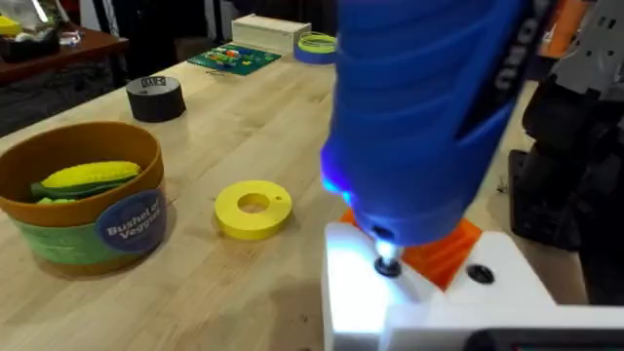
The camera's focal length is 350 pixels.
the bucket at (83, 205) depth - 28 centimetres
depth of the black tape roll at (157, 97) - 56 centimetres
the yellow corn cob at (86, 175) z distance from camera - 34 centimetres
nearer of pixel (317, 336) and pixel (185, 40) - Pixel (317, 336)
camera-to-pixel (268, 60) distance - 85 centimetres
lens-to-pixel (77, 175) distance - 34 centimetres
nearest pick (pixel (174, 41), pixel (252, 27)) - Pixel (252, 27)
pixel (244, 278) depth estimate - 34 centimetres
